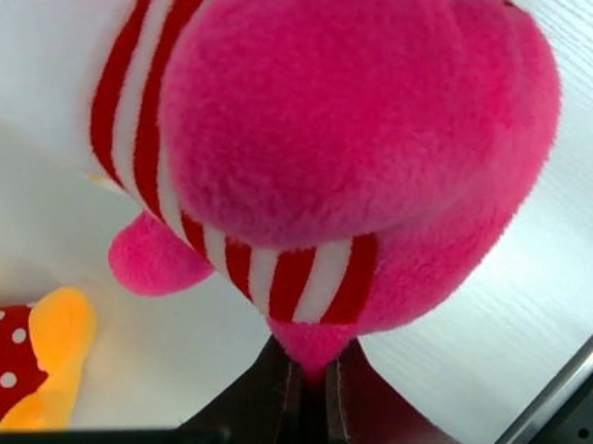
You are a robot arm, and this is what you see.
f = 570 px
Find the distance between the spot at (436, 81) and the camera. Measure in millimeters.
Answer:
76 mm
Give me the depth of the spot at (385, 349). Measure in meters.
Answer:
0.330 m
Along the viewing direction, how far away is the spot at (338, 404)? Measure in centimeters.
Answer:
8.7 cm
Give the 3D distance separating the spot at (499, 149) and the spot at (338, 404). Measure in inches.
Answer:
1.8 in
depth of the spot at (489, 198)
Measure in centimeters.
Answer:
9.4 cm
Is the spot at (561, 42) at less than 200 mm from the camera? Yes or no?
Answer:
no
